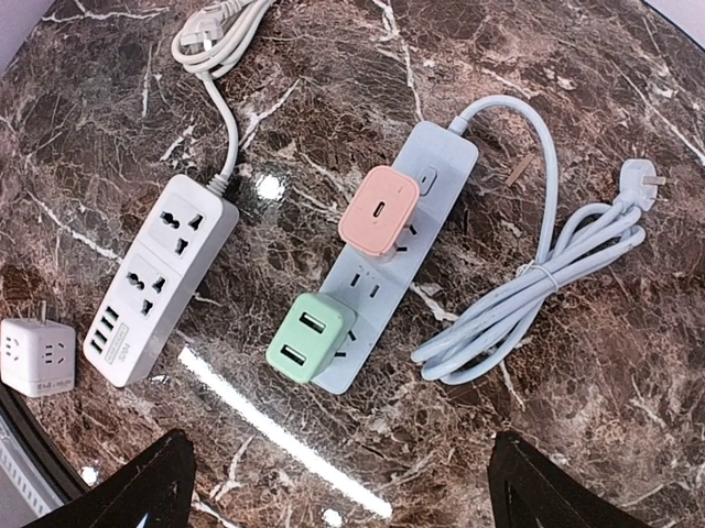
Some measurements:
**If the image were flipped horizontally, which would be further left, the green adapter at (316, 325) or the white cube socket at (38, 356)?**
the green adapter

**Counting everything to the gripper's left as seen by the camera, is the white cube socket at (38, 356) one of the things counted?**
yes

